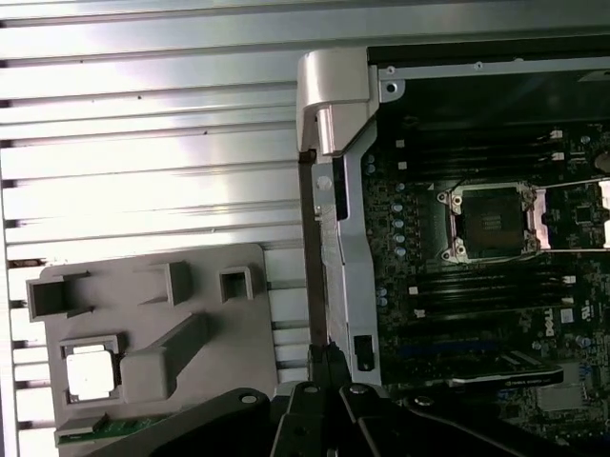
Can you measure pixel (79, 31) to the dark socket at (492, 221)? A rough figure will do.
It comes to 45 centimetres.

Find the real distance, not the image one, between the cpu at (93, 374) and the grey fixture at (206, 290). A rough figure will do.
They're about 13 centimetres apart.

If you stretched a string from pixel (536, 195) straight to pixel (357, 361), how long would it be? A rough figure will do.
Looks like 26 centimetres.

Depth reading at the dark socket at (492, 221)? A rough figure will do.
36 centimetres or so.

